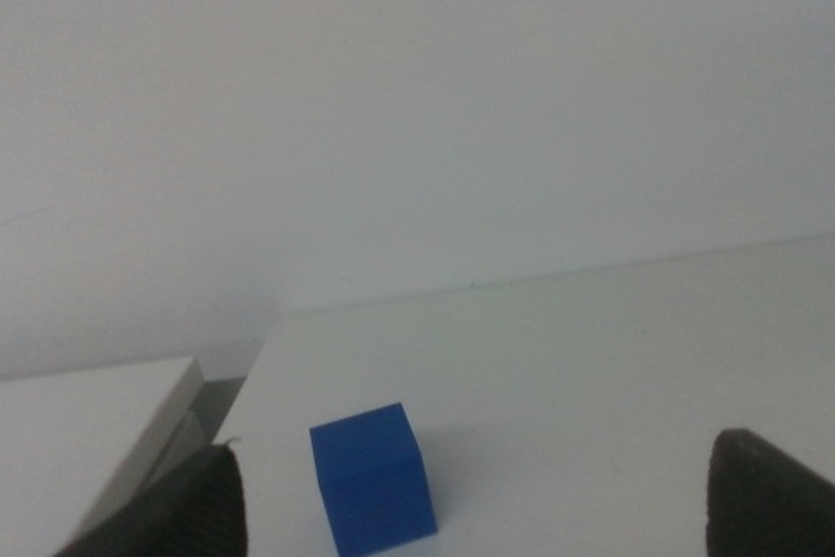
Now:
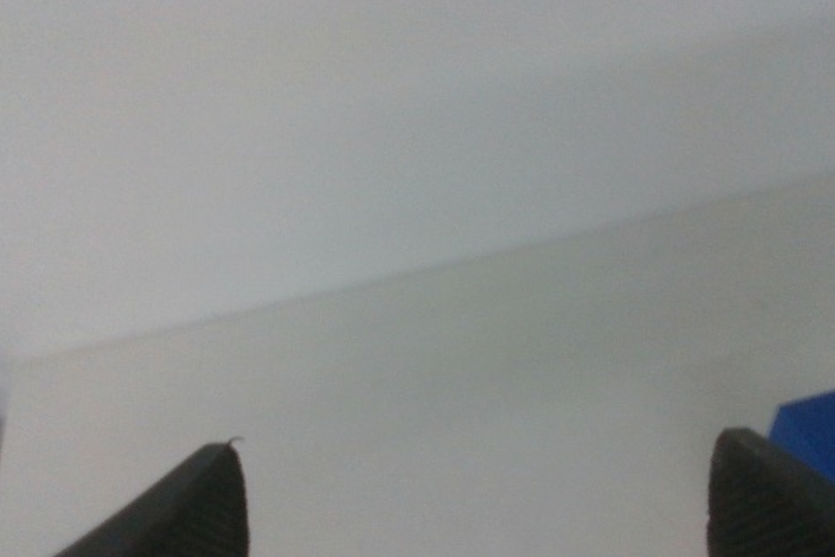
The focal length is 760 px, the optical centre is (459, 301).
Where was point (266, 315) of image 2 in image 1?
[516, 283]
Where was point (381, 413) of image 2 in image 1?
[637, 355]
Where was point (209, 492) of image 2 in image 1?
on the gripper
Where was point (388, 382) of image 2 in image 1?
[647, 332]
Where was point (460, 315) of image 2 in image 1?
[736, 283]
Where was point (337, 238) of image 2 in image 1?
[599, 195]
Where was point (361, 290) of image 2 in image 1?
[619, 265]
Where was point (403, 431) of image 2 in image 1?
[664, 371]
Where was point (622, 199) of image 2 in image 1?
out of view
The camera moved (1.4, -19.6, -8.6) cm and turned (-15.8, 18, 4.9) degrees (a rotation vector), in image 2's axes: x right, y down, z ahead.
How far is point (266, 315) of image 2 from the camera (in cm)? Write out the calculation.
In image 1: (516, 283)
Lens distortion: small
Corrected for the turn = (516, 283) rotated by (15.8, -18, -4.9) degrees = (258, 67)
Disparity in y = 67 − 315 = -248 px
Pixels from centre = 67 − 301 = -234 px
Depth = (focal length × move down − pixels from centre × move ahead) ÷ disparity = (760 × (-19.6) − (-234) × (-8.6)) ÷ (-248) = (-14896 − 2012.4) ÷ (-248) = -16908.4 ÷ (-248) = 68.2 cm
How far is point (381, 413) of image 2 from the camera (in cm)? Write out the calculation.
In image 1: (637, 355)
Lens distortion: small
Corrected for the turn = (637, 355) rotated by (15.8, -18, -4.9) degrees = (390, 138)
Disparity in y = 138 − 413 = -275 px
Pixels from centre = 138 − 301 = -163 px
Depth = (focal length × move down − pixels from centre × move ahead) ÷ disparity = (760 × (-19.6) − (-163) × (-8.6)) ÷ (-275) = (-14896 − 1401.8) ÷ (-275) = -16297.8 ÷ (-275) = 59.3 cm
